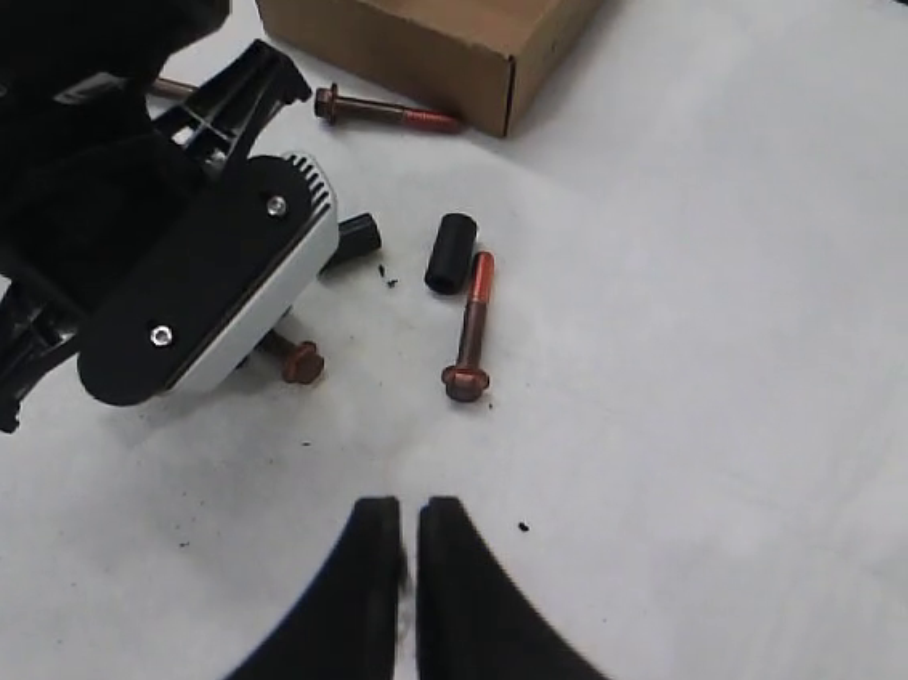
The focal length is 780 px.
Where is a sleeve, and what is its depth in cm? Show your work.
Pixel: (451, 250)
Endpoints: (442, 293), (465, 213)
Size in the image = √((465 − 442)² + (293 − 213)²) = 83 px
Physical size ≈ 3.9 cm
Distance = focal length × physical size / size in the image = 780 × 3.9 / 83 = 36.7 cm
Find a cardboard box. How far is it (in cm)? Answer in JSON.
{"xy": [427, 39], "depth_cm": 36.4}
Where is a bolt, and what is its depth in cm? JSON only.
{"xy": [474, 321], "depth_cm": 34.5}
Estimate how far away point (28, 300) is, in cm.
25.9
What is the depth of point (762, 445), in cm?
32.5
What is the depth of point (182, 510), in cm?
32.1
